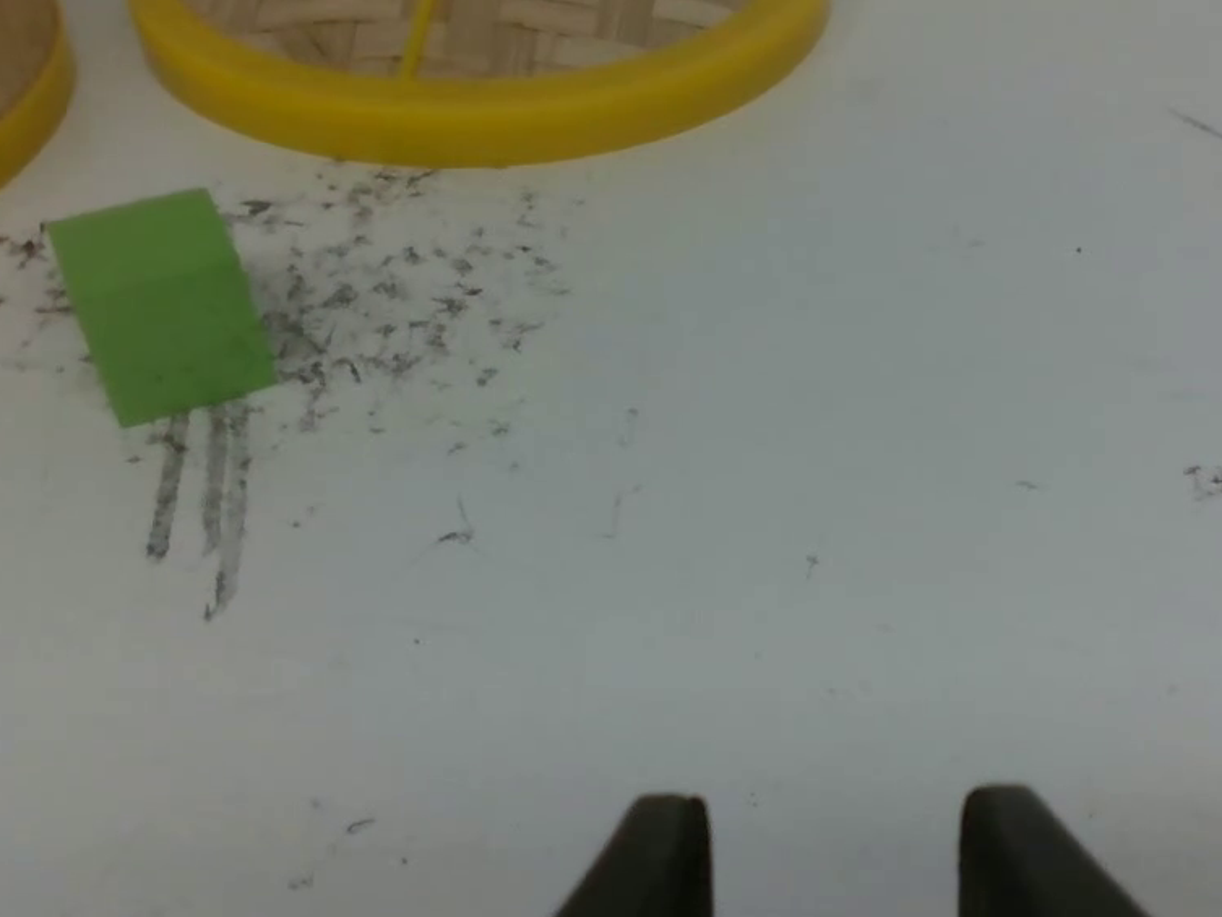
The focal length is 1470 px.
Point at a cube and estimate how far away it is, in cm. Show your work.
Position in the image: (146, 252)
Endpoints: (130, 204), (198, 407)
Span in pixels = √((198 - 130)² + (407 - 204)²) = 214 px
Physical span ≈ 4.6 cm
Depth = focal length · physical span / span in pixels = 1470 · 4.6 / 214 = 31.6 cm
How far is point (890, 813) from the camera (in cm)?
25.2
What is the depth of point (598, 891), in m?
0.098
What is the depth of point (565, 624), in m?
0.283
